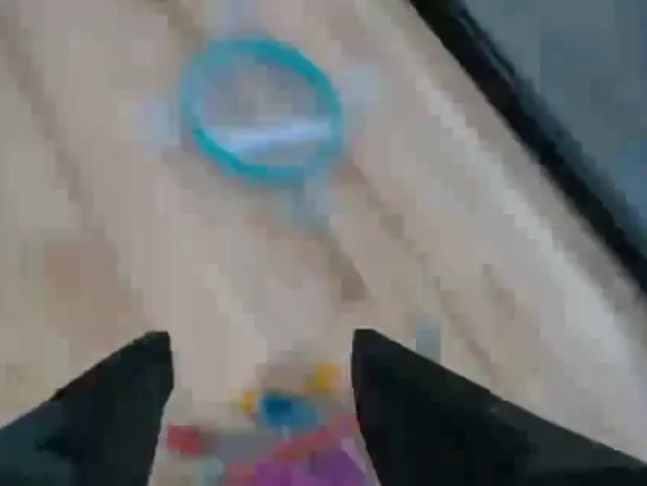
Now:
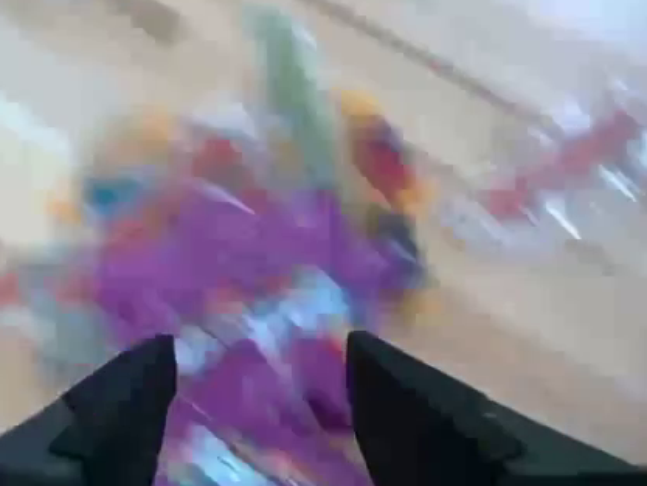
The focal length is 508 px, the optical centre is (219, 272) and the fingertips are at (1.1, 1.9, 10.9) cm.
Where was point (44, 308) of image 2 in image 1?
[212, 473]
